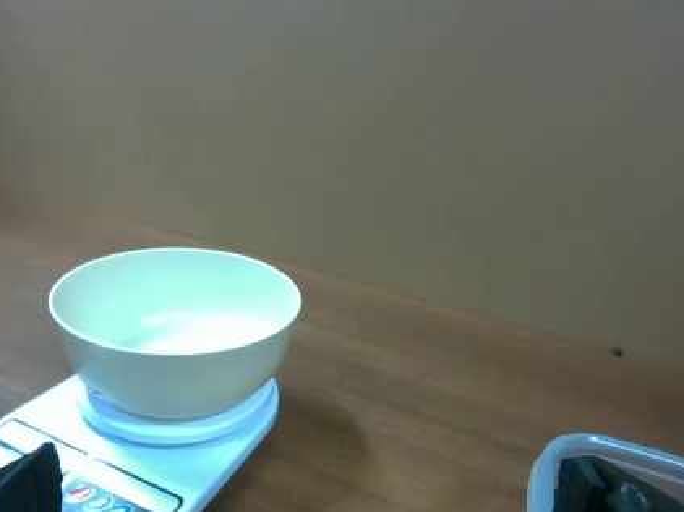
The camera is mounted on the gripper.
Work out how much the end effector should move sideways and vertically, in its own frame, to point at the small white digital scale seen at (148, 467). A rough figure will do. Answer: left by 10 centimeters / down by 16 centimeters
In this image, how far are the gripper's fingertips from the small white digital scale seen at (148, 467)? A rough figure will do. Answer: 26 centimeters
